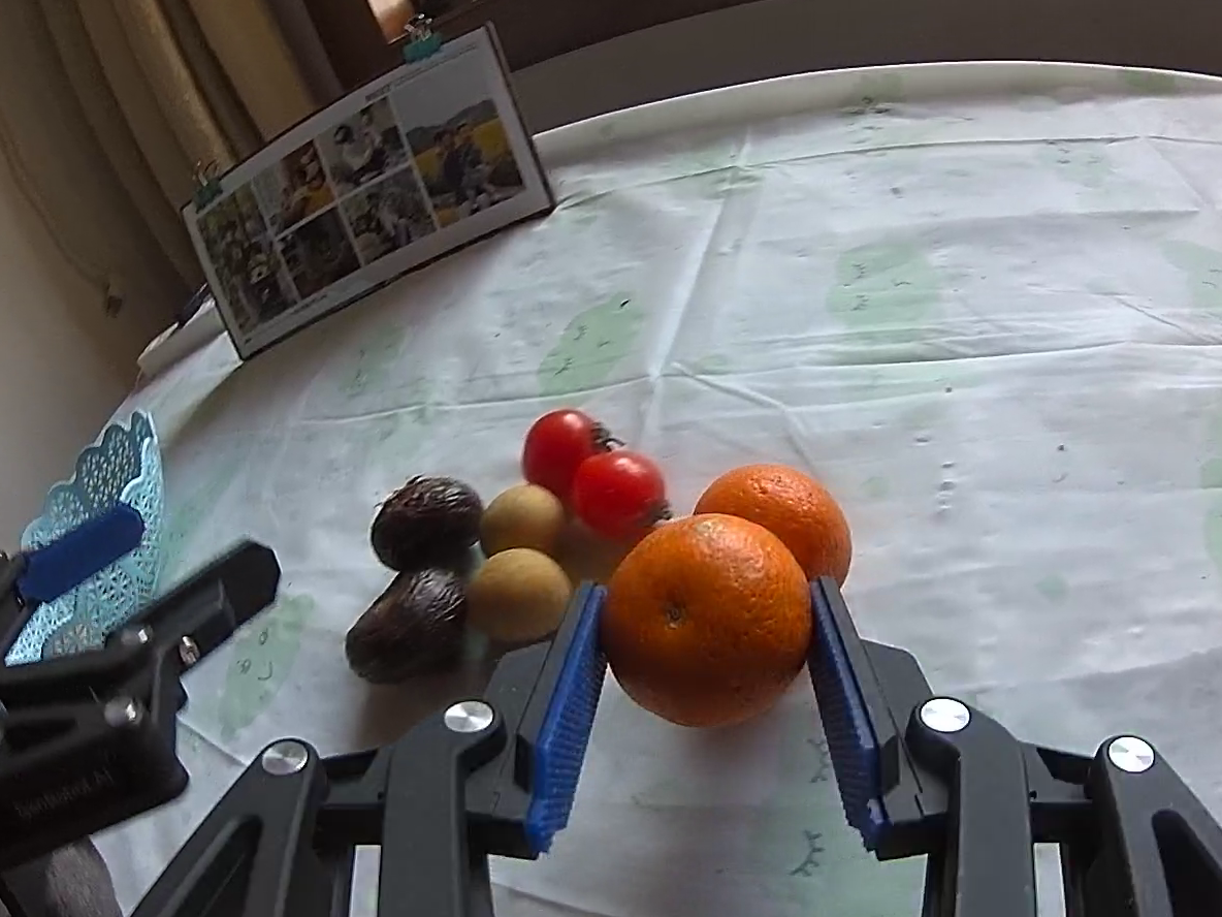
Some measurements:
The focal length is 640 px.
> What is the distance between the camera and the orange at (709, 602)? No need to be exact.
104 mm.
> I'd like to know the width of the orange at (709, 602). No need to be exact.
37 mm.
